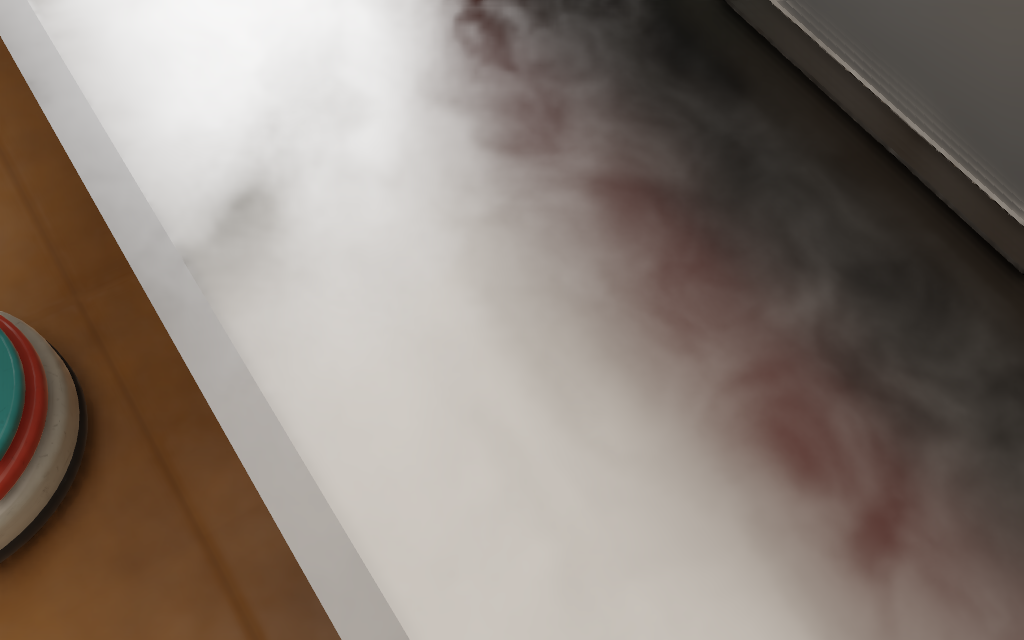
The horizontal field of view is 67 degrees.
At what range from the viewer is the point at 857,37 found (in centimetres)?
39.9

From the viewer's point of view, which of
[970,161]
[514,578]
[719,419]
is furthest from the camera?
[970,161]

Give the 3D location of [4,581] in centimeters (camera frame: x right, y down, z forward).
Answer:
(-67.0, 34.5, 102.2)

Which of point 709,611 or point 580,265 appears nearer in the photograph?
point 709,611

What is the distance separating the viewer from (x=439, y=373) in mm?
347

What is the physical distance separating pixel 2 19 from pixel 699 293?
1.260 feet

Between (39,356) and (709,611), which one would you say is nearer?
(709,611)

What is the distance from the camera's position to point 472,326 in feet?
1.18

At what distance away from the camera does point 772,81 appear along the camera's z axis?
46.8cm

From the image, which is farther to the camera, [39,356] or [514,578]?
[39,356]

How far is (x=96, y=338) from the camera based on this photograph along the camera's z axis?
120.2 cm

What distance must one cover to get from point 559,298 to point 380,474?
120 mm

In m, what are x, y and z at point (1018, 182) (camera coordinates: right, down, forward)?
(0.239, -0.065, 0.365)

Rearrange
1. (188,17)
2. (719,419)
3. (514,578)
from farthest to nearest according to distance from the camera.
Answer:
(188,17) > (719,419) > (514,578)

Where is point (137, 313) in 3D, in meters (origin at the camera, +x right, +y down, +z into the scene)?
(-0.596, -0.010, 1.231)

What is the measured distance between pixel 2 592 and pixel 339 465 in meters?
0.96

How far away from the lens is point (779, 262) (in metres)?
0.40

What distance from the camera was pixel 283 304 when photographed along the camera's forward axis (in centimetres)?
35.4

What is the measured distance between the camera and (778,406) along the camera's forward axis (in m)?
0.36

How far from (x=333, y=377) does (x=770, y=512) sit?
0.652 feet

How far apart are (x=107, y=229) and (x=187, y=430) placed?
400 millimetres

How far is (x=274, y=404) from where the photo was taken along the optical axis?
330 millimetres

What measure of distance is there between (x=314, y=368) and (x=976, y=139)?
1.083 feet
